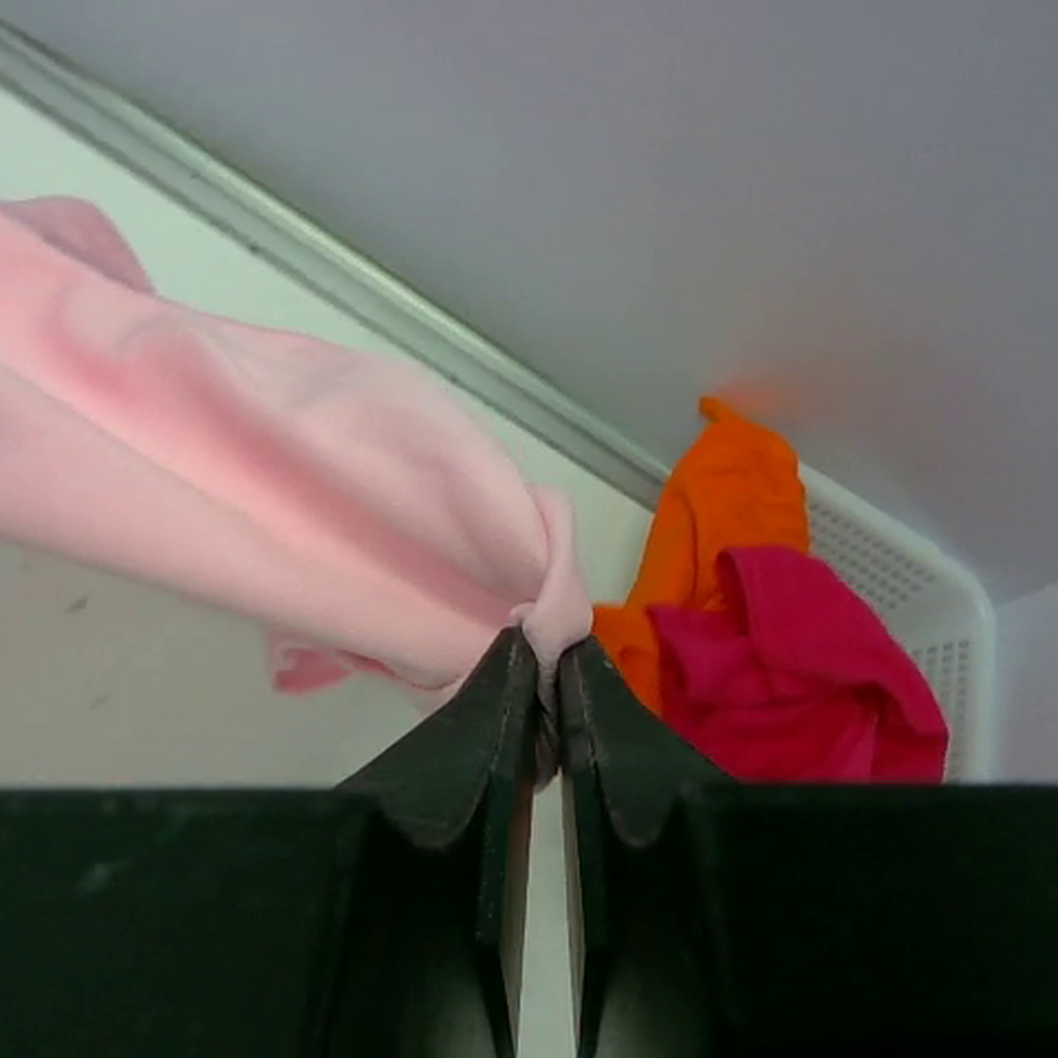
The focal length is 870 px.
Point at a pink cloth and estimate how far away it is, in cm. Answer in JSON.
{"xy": [785, 684], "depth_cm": 52.4}
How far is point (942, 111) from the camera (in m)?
0.442
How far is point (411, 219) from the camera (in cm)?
65.5
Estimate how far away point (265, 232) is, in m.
0.684
